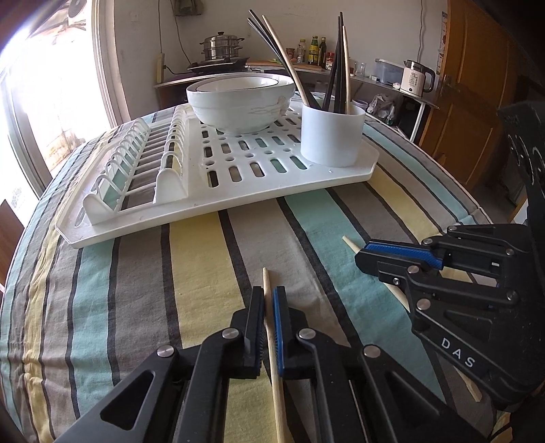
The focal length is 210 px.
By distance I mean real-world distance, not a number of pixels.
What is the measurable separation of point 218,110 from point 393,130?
0.355 m

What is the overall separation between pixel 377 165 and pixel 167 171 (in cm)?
24.8

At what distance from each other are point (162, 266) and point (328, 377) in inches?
5.22

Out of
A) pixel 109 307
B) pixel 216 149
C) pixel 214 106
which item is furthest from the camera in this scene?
pixel 216 149

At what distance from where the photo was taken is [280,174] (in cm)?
19.7

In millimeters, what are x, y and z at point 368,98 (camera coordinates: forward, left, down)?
(1215, -761, -1083)

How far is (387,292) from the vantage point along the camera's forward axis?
5.13 inches

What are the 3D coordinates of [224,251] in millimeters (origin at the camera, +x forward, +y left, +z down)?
(151, 33, 10)

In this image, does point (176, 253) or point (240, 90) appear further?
point (240, 90)

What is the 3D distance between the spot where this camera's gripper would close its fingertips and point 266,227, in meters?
0.056

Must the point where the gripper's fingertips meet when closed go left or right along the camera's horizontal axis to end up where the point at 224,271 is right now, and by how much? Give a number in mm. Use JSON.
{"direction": "left", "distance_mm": 31}

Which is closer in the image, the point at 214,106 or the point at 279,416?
the point at 279,416

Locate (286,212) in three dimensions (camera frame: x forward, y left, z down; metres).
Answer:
(0.177, -0.014, -0.022)

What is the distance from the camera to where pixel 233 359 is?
2.77 inches

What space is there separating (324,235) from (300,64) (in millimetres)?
1343

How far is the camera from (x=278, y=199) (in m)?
0.186

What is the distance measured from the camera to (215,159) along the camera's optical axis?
22.0cm

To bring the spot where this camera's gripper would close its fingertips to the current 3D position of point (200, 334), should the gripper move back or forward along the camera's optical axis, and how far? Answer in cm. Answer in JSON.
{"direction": "back", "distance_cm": 1.8}

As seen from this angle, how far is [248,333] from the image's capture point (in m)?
0.081

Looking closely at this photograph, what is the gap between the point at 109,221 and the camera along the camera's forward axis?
6.07 inches

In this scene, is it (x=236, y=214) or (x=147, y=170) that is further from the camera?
(x=147, y=170)

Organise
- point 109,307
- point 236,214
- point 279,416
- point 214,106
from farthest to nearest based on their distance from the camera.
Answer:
point 214,106
point 236,214
point 109,307
point 279,416

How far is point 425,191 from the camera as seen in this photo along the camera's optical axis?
0.701ft

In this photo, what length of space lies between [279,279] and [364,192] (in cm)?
13.6

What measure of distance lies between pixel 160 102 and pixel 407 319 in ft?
5.496

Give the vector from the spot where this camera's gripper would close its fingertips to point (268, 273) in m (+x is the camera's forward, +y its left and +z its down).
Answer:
(0.010, 0.001, -0.011)

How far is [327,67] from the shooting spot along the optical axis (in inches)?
40.63
